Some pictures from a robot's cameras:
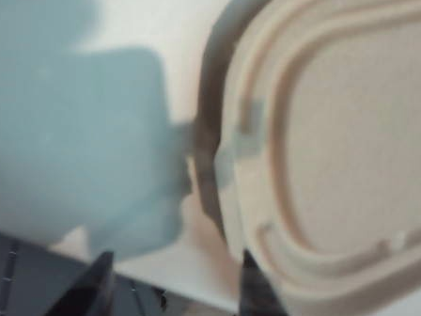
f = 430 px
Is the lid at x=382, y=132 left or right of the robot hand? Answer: Confirmed: right.
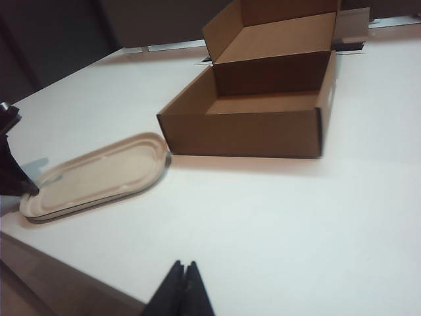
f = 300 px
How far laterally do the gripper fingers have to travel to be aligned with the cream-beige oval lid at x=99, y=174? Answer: My estimate is 15.4 centimetres left.
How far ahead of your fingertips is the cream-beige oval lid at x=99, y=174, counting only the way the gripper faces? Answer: 27.0 centimetres forward.
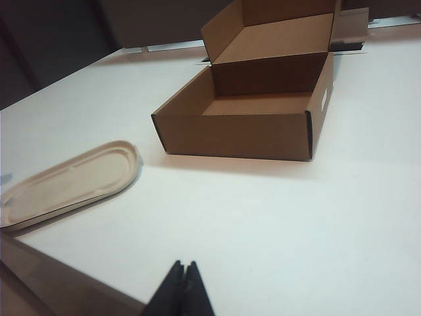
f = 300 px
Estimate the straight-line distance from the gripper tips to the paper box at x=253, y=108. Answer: Distance is 40.8 centimetres.
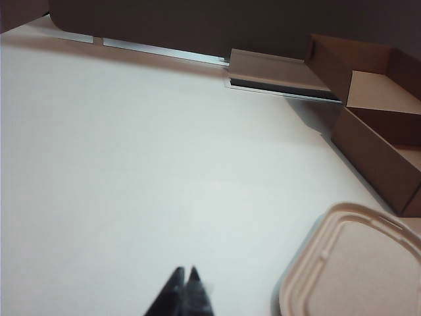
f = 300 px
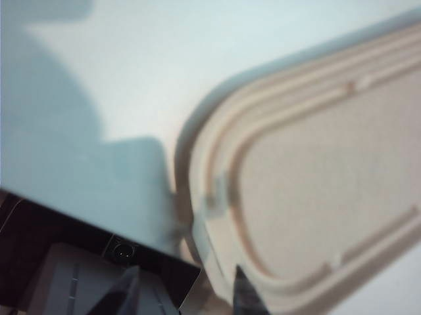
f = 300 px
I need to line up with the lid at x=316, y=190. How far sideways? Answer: Looks like 6.1 centimetres right.
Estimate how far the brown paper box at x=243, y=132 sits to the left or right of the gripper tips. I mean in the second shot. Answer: Looks like 3.8 centimetres right.
